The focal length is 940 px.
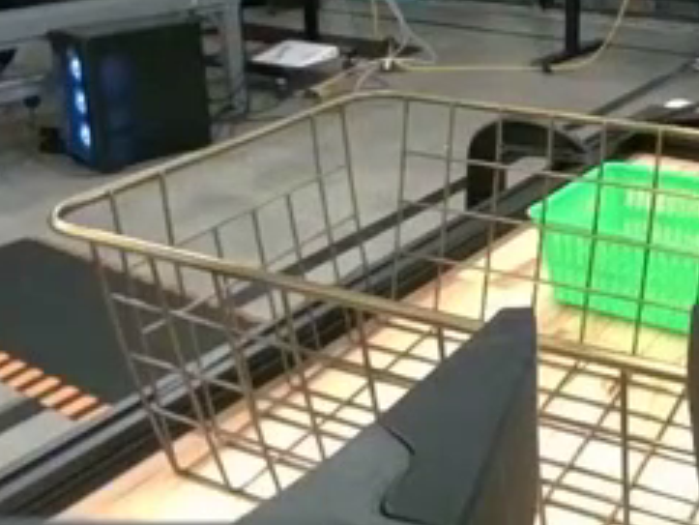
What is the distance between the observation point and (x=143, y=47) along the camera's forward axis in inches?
133.60

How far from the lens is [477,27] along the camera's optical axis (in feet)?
15.890

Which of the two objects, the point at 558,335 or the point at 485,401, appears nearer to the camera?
the point at 485,401

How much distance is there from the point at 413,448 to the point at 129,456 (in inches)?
14.74

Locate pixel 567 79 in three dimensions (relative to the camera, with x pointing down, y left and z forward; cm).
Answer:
(-79.3, -94.4, 396.0)

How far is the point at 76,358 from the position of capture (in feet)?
7.328

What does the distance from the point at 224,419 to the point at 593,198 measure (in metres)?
0.248

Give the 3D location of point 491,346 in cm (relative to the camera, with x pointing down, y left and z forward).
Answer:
(0.8, -1.4, 9.2)

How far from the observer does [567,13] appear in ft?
14.544

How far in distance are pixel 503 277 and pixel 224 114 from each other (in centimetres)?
336.2

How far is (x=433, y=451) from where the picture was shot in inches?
2.82

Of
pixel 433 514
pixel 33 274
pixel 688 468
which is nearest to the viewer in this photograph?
pixel 433 514

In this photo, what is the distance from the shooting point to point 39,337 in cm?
233.5

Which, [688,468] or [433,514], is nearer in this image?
[433,514]

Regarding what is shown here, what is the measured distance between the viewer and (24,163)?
139.23 inches

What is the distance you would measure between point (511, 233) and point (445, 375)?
55.9 centimetres

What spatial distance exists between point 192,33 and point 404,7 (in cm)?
215.5

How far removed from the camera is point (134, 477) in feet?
1.391

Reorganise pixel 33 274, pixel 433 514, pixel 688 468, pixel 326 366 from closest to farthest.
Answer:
pixel 433 514 < pixel 688 468 < pixel 326 366 < pixel 33 274

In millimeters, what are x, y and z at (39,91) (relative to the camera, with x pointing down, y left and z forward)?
(-616, 1074, 3563)

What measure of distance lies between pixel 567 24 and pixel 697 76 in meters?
0.803

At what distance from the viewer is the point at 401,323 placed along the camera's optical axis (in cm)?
53.0
